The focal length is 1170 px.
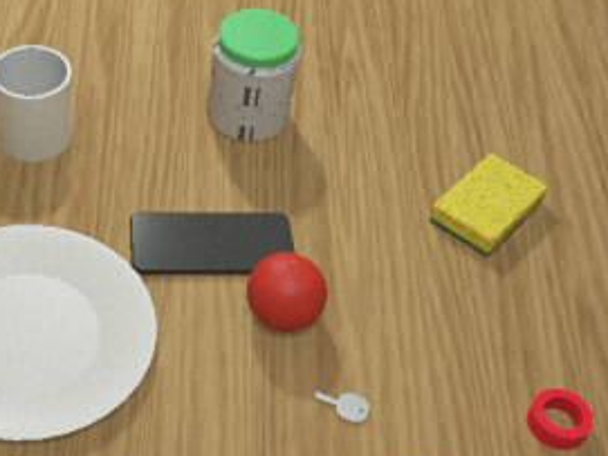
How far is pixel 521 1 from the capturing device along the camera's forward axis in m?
1.456

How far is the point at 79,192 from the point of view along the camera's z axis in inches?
45.37

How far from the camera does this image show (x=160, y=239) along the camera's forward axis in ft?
3.662

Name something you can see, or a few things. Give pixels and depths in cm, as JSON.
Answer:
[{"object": "plate", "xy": [23, 333], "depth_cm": 102.4}, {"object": "jar", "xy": [252, 75], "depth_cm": 116.0}]

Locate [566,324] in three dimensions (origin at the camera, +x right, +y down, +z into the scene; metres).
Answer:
(0.231, 0.086, 1.131)

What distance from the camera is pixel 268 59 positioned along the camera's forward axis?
1.152 meters

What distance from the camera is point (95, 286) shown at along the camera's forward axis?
1.066m

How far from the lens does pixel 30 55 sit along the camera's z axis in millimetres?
1163

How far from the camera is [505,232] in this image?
1.173 meters

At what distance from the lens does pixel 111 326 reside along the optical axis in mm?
1040
